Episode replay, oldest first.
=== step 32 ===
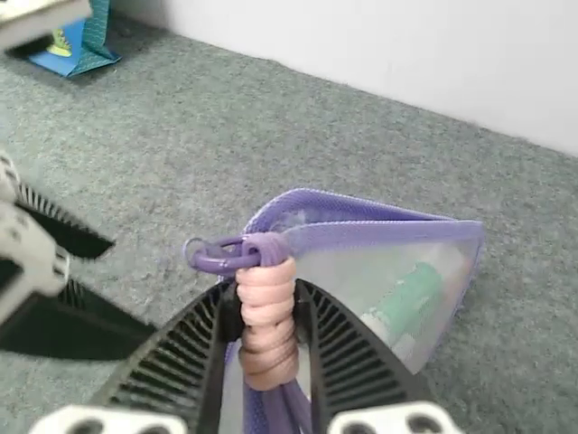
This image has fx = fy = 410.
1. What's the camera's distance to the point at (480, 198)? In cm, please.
40.7
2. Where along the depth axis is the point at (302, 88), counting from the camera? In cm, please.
51.7
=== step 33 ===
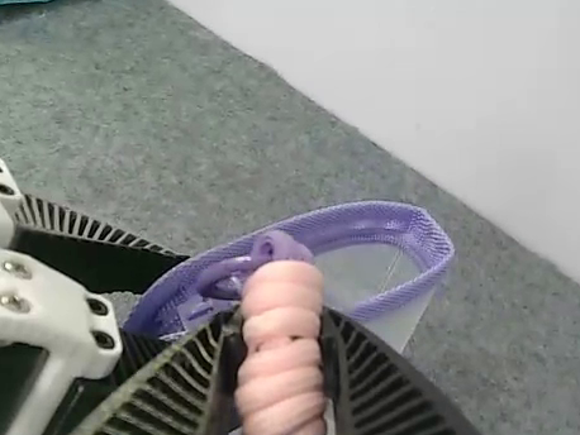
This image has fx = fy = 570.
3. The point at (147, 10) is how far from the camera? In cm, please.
57.6
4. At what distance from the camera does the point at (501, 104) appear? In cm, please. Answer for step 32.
44.7
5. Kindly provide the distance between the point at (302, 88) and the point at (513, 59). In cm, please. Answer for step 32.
23.7
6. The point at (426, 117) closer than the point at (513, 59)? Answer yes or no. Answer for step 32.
no
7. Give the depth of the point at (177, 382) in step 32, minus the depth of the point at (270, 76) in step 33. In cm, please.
-47.2
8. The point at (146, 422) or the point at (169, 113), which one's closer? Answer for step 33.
point at (146, 422)
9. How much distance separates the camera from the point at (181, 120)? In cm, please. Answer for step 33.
49.5
